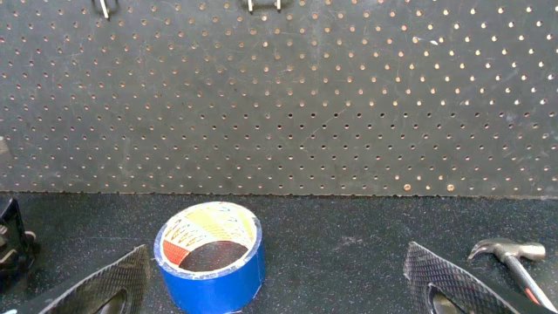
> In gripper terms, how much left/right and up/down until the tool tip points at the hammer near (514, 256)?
right by 214 mm, then down by 127 mm
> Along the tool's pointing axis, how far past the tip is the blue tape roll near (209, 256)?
133 mm
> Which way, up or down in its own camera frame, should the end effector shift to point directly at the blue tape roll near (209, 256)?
down
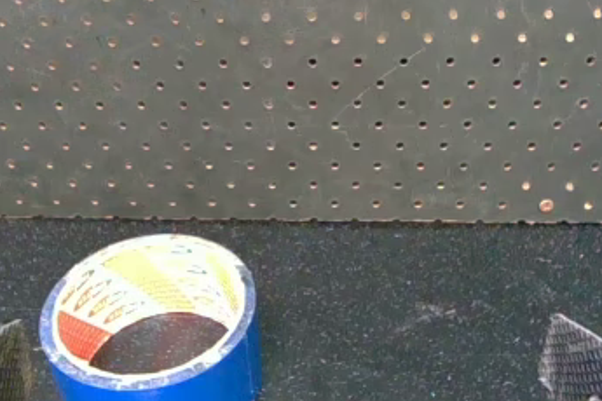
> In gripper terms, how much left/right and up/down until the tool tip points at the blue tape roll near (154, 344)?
left by 69 mm, then down by 149 mm
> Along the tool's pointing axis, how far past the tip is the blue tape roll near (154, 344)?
133 mm
